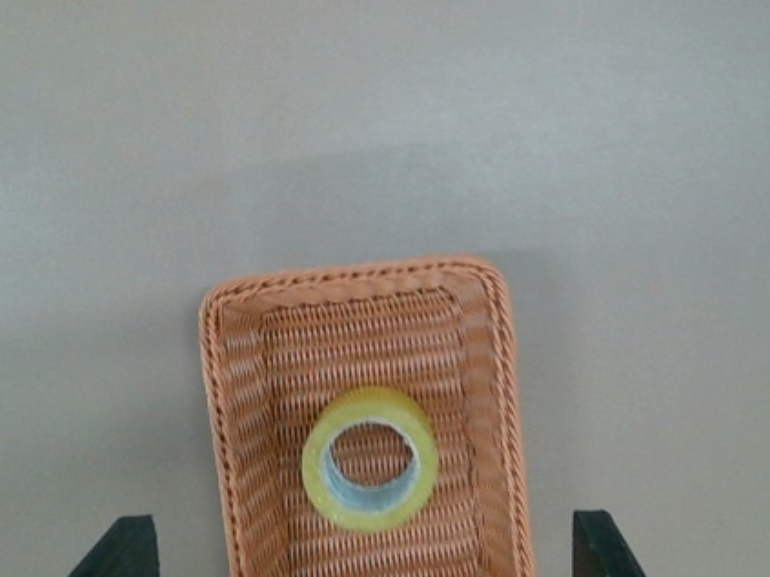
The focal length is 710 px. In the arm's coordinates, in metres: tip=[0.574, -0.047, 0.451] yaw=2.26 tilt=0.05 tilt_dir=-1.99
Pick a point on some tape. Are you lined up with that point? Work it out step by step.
Tape: at (357, 506)
Spot straight below the gripper: (405, 300)
Error right in the picture ≈ -0.042 m
Error up in the picture ≈ -0.169 m
Picture right, in the arm's axes = (cos(yaw), sin(yaw)) = (cos(2.26), sin(2.26)) = (-0.636, 0.772)
Picture up, in the arm's axes = (-sin(yaw), cos(yaw)) = (-0.772, -0.636)
Move = error right × picture right + error up × picture up = -0.042 × (-0.636, 0.772) + (-0.169) × (-0.772, -0.636) = (0.157, 0.075) m
New position = tip + move = (0.574, -0.047) + (0.157, 0.075) = (0.731, 0.028) m
Length of the move = √(0.157² + 0.075²) = 0.174 m
Lined up (within 0.02 m)? 0.174 ≥ 0.02, so no
